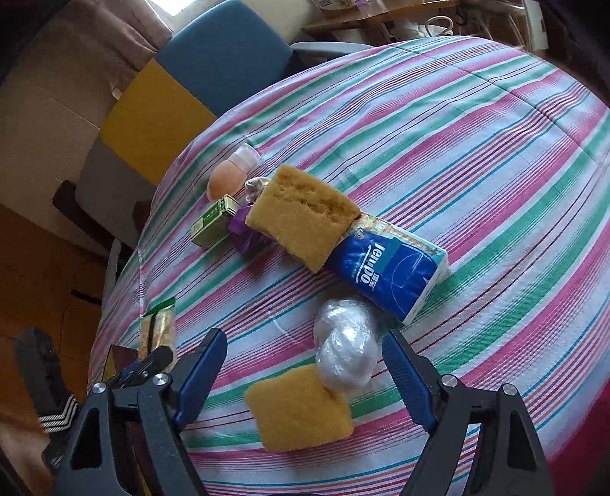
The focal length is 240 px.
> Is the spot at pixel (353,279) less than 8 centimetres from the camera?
No
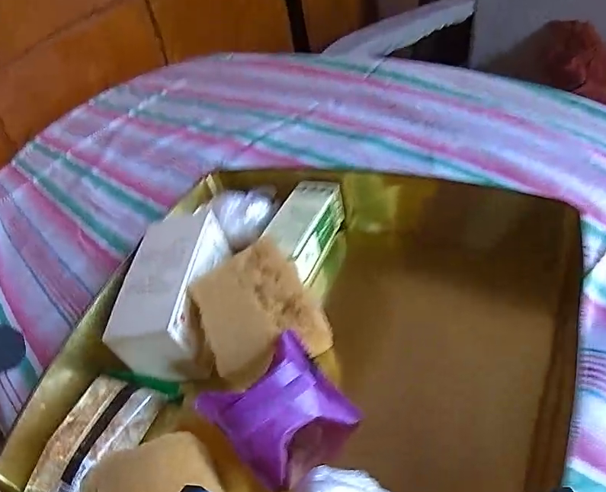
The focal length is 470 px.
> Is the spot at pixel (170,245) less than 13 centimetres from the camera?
No
